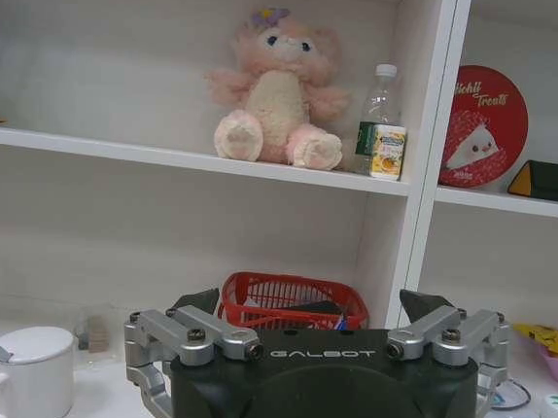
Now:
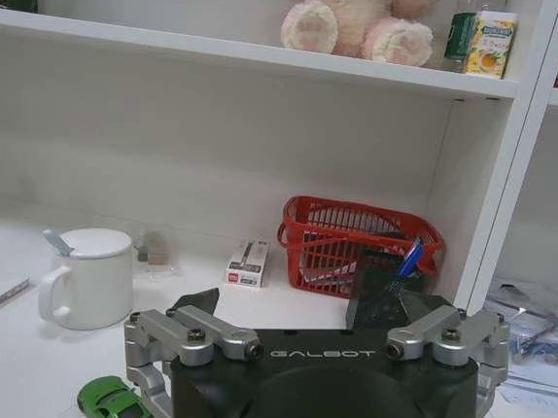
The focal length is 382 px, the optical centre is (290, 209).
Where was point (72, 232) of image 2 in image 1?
[9, 336]
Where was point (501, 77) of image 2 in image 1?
[398, 176]
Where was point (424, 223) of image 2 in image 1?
[352, 291]
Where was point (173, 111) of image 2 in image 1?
[115, 196]
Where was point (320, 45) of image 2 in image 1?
[248, 152]
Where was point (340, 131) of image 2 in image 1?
[273, 212]
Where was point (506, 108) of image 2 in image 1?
[403, 204]
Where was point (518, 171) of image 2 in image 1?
[418, 254]
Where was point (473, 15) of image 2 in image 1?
[374, 124]
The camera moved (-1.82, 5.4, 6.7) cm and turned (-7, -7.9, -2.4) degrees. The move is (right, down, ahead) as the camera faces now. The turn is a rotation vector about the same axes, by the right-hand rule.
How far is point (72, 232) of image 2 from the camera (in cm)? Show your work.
In image 1: (9, 336)
Lens distortion: small
Corrected for the turn = (9, 336) rotated by (7, 7.9, 2.4) degrees = (86, 268)
Shift in y = 268 - 232 = 36 px
Pixels from centre = 268 - 209 = 59 px
Depth = (focal length * move down - pixels from centre * move ahead) / shift = (382 * 5.4 - 59 * 6.7) / 36 = (2062.8 - 395.3) / 36 = 1667.5 / 36 = 46.3 cm
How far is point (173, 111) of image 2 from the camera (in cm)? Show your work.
In image 1: (115, 196)
Lens distortion: small
Corrected for the turn = (115, 196) rotated by (7, 7.9, 2.4) degrees = (175, 145)
Shift in y = 145 - 111 = 34 px
Pixels from centre = 145 - 209 = -64 px
Depth = (focal length * move down - pixels from centre * move ahead) / shift = (382 * 5.4 - (-64) * 6.7) / 34 = (2062.8 - (-428.8)) / 34 = 2491.6 / 34 = 73.3 cm
